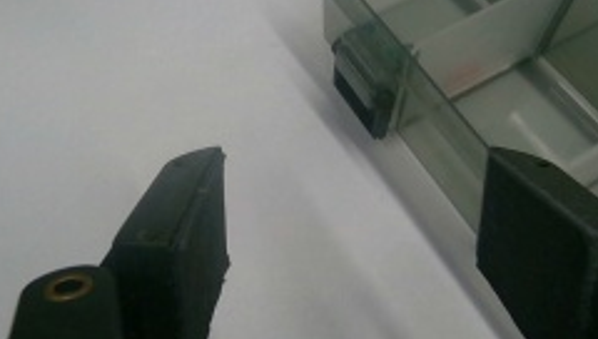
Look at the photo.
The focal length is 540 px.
Q: Could you estimate how far the spot at pixel (332, 223) is from the camera?
A: 170 mm.
Q: Find the distance between the box located at (584, 56) and the spot at pixel (1, 185).
A: 196 mm.
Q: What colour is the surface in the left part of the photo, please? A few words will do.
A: White or pale grey
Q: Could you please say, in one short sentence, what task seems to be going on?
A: The gripper seems to be reaching towards a clear container with compartments, perhaps to handle it or its latch.
Q: Which one is closer up, the spot at pixel (357, 26) or the spot at pixel (66, 95)?
A: The spot at pixel (357, 26).
Q: Depth reading at the box located at (584, 56)?
A: 176 mm.
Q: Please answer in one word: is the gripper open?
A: Yes
